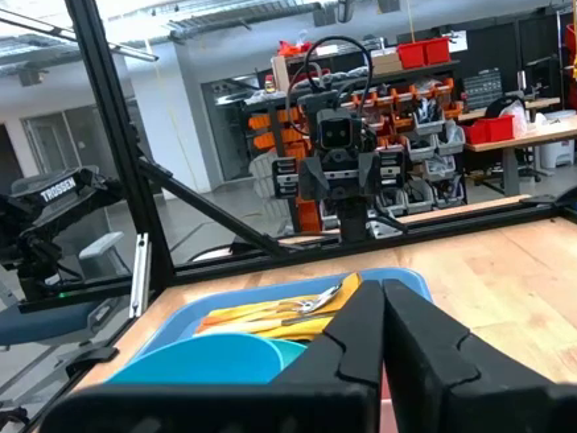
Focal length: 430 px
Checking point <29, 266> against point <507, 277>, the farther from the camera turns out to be point <29, 266>.
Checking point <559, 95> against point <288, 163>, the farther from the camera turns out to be point <559, 95>.
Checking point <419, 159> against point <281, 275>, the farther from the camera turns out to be point <419, 159>.
